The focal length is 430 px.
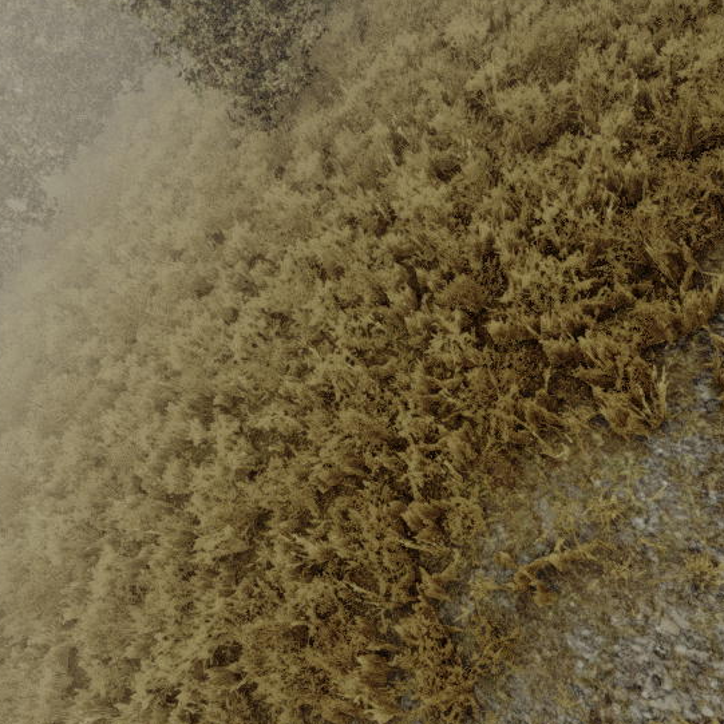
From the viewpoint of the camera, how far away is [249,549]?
453cm

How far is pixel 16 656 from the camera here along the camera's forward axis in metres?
5.43

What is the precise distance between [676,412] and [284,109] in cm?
784

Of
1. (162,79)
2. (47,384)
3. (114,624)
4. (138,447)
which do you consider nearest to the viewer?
(114,624)

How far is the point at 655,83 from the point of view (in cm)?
424

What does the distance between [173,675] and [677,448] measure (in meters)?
4.54

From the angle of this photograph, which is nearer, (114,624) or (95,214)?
(114,624)

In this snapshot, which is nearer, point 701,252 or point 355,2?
point 701,252

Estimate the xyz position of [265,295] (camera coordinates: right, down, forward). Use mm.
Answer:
(-1343, -927, 5846)

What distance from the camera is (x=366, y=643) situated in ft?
10.7

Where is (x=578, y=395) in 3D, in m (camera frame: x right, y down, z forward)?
(1.74, 0.27, 3.55)

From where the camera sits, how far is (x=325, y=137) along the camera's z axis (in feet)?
23.3

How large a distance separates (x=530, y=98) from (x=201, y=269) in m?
5.23

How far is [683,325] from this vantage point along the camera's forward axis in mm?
3201

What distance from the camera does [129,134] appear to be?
1274cm

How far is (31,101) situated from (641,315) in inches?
629

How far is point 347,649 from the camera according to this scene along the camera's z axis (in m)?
3.21

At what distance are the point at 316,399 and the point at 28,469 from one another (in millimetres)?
5405

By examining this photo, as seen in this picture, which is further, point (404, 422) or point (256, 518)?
point (256, 518)

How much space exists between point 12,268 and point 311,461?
14.0 metres

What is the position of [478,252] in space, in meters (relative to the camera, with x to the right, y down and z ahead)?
(1.21, -1.15, 4.53)

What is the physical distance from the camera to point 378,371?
14.8ft

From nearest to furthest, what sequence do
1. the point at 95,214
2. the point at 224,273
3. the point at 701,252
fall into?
the point at 701,252
the point at 224,273
the point at 95,214
